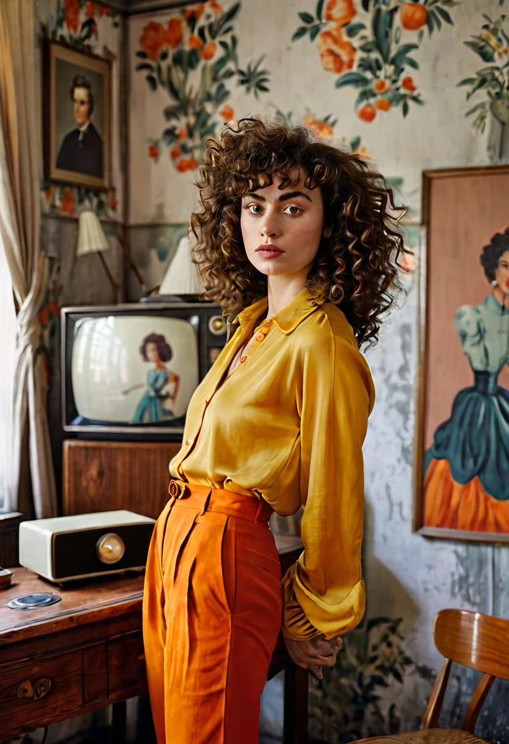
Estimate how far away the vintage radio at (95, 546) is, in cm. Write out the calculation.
Edge pixels: (19, 554), (150, 539)
True span ~ 28.1 cm
Apparent span = sqrt((150 - 19)**2 + (554 - 539)**2) = 132 px
Focal length ~ 750 px
Distance = focal length * true span / apparent span = 750 * 28.1 / 132 = 159.7 cm
